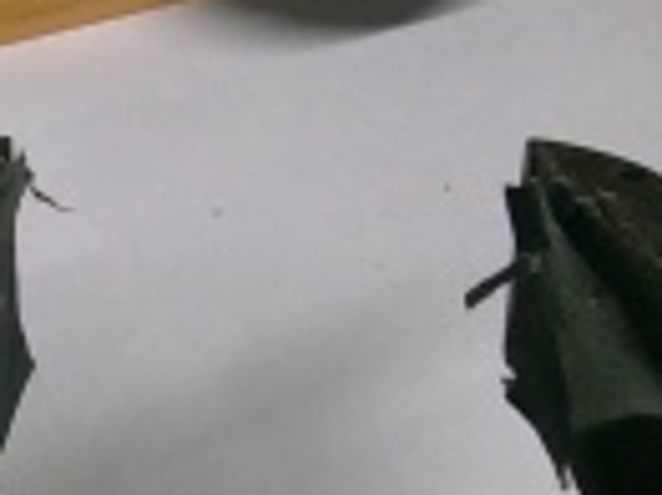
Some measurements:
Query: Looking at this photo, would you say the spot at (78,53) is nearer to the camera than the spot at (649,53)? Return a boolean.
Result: true
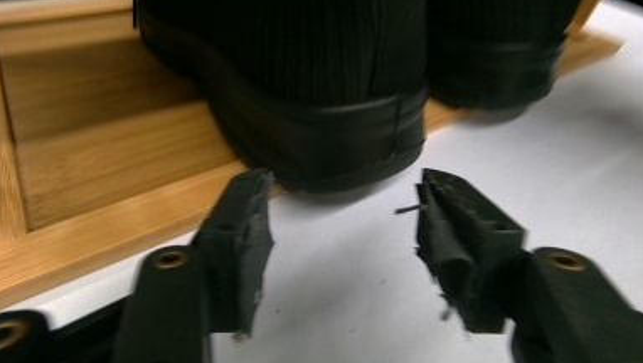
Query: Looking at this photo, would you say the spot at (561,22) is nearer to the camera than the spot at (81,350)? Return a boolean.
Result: false
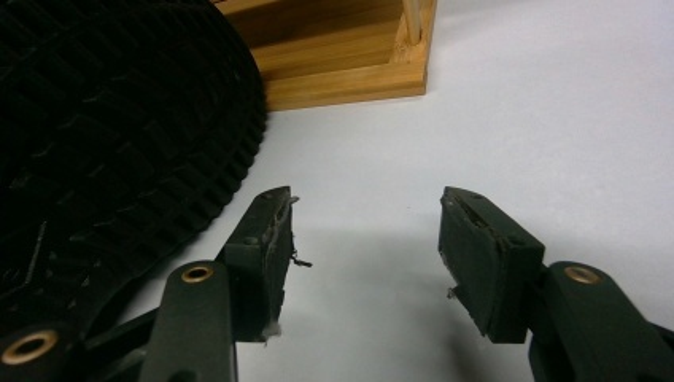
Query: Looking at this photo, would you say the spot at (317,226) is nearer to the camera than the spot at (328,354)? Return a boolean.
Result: false
